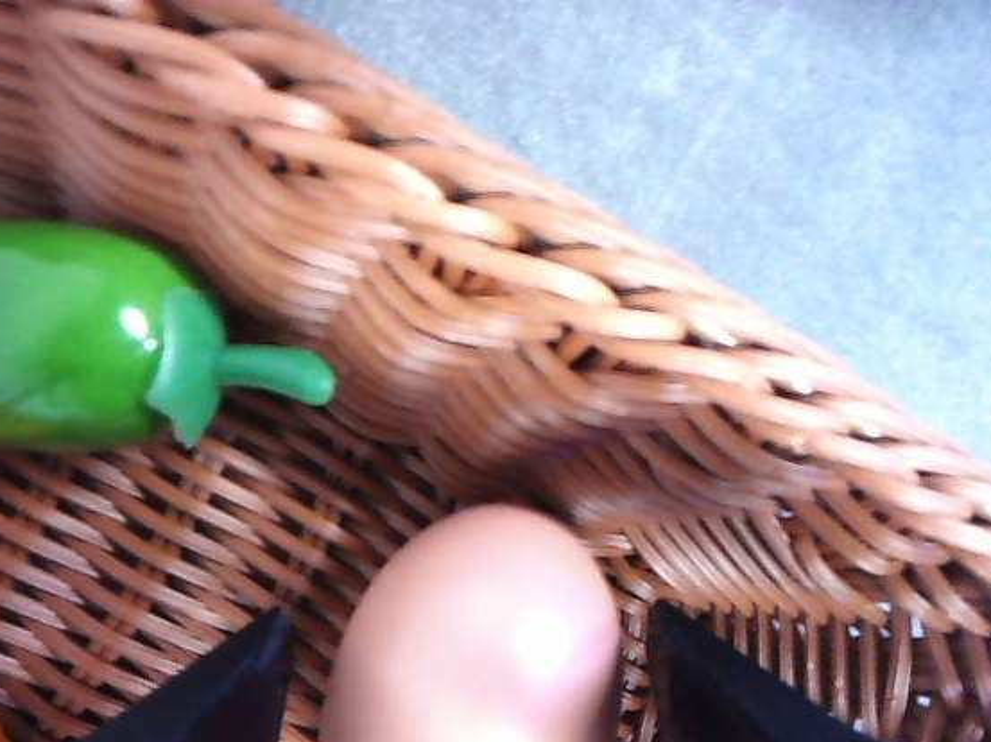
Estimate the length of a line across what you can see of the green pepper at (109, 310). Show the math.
Physical span ≈ 2.8 cm
Endpoints: (104, 446), (112, 233)
Span in the image = √((112 − 104)² + (446 − 233)²) = 213 px
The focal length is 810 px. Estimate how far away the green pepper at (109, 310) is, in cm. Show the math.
Distance = focal length × physical span / span in the image = 810 × 2.8 / 213 = 10.6 cm
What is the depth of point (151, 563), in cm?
14.1
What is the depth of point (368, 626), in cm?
12.0
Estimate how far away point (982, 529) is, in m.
0.100
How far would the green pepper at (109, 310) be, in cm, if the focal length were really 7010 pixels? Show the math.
Distance = focal length × physical span / span in the image = 7010 × 2.8 / 213 = 92.2 cm
